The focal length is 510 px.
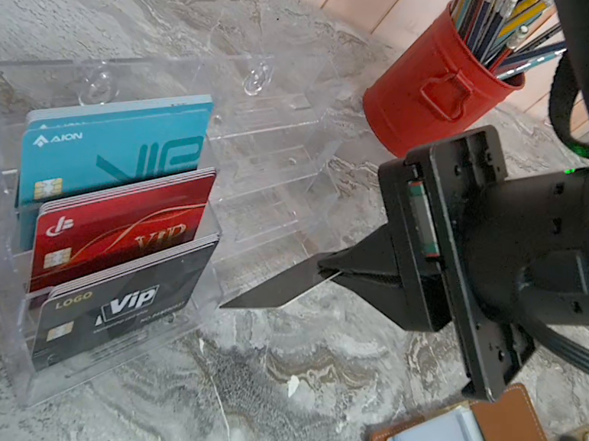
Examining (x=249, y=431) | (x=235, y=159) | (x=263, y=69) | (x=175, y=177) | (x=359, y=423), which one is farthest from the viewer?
(x=263, y=69)

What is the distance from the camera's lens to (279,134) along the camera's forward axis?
41.3 centimetres

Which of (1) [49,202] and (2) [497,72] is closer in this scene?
(1) [49,202]

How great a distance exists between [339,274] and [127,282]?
0.354ft

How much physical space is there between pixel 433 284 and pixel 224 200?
6.61 inches

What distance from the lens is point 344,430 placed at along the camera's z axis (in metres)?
0.33

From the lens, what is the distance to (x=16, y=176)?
0.657ft

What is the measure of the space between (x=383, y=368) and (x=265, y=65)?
248 mm

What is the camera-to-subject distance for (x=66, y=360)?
0.819ft

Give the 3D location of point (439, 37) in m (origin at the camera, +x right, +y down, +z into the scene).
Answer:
(0.123, -0.147, 0.429)

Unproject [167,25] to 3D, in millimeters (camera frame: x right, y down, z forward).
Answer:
(-101, -145, 394)

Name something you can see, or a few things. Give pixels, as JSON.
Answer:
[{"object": "black card", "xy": [268, 294]}, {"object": "clear rack", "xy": [268, 165]}]

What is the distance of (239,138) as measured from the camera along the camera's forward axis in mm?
384

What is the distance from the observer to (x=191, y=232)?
26.5 cm

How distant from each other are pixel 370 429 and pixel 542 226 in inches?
7.61

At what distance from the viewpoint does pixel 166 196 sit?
0.776 ft

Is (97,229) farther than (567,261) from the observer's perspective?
Yes

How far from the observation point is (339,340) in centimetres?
35.4
